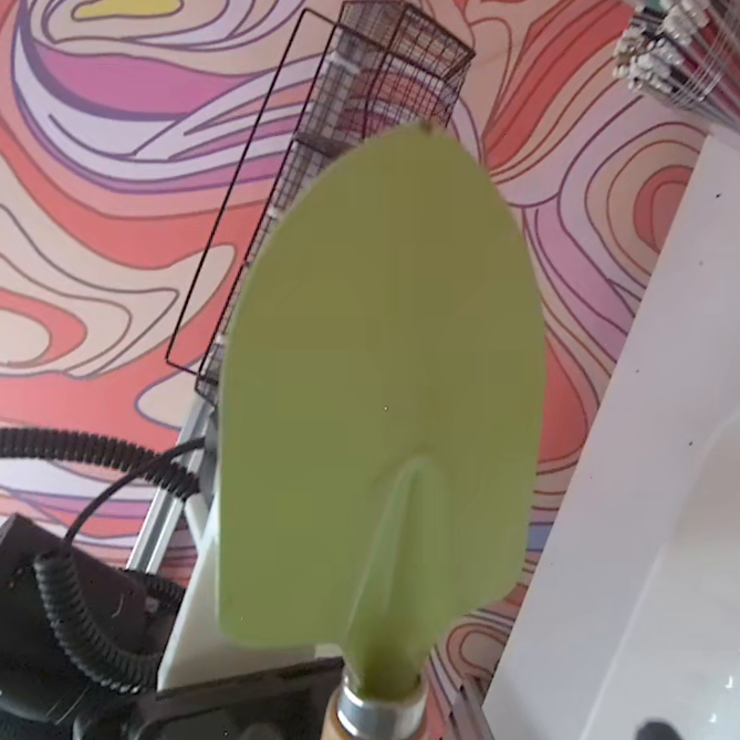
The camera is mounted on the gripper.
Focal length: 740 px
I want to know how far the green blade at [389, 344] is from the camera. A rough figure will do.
I'd estimate 14 cm.
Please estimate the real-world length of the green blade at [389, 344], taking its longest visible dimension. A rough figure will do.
It measures roughly 10 cm.
